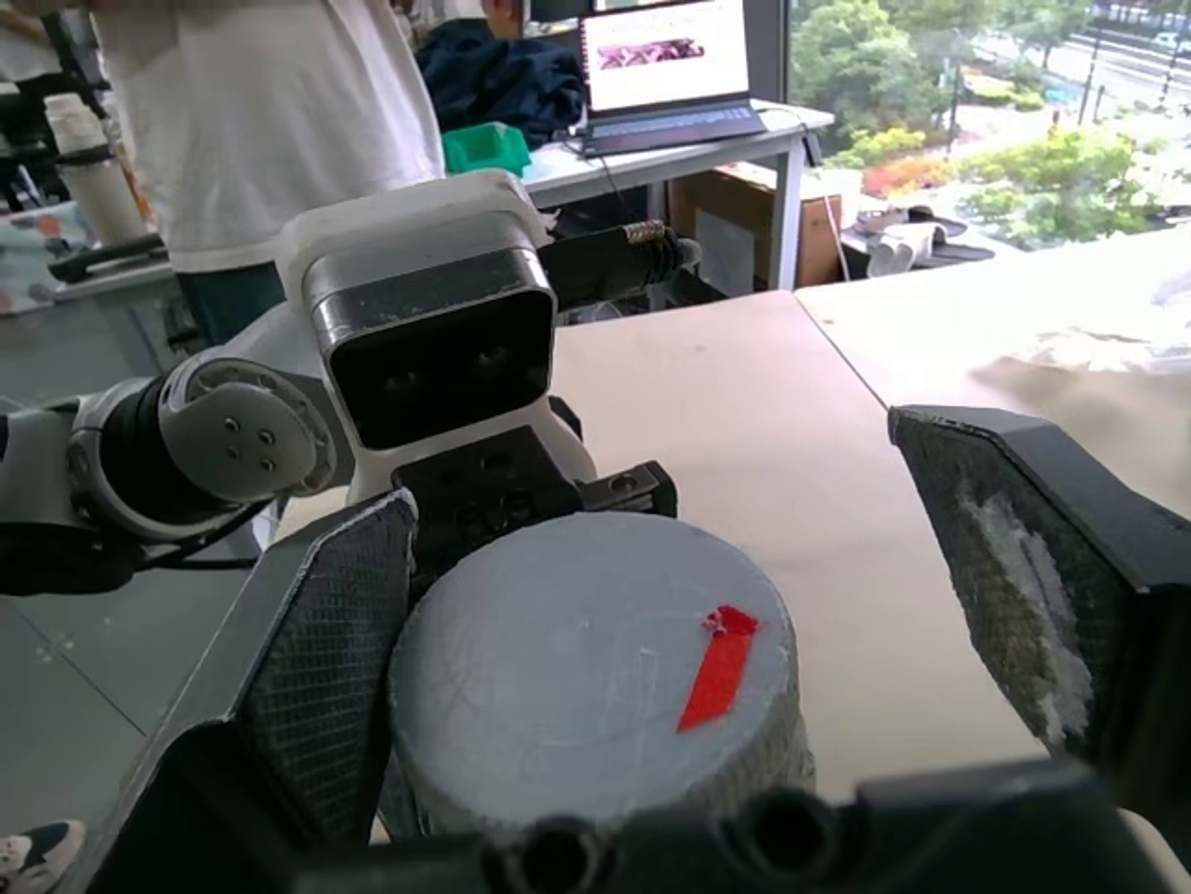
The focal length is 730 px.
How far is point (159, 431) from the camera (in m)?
0.247
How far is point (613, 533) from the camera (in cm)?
9.3
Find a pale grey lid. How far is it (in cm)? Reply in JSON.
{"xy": [598, 678], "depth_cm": 8.1}
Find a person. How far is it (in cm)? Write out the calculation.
Position in the image: (278, 94)
Edges: (140, 177), (417, 71)
Span in the image = √((417 − 140)² + (177 − 71)²) = 297 px
Real span ≈ 38.7 cm
Distance = focal length × real span / span in the image = 730 × 38.7 / 297 = 95.1 cm
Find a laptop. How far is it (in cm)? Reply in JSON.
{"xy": [661, 56], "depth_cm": 138.7}
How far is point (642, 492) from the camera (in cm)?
15.6
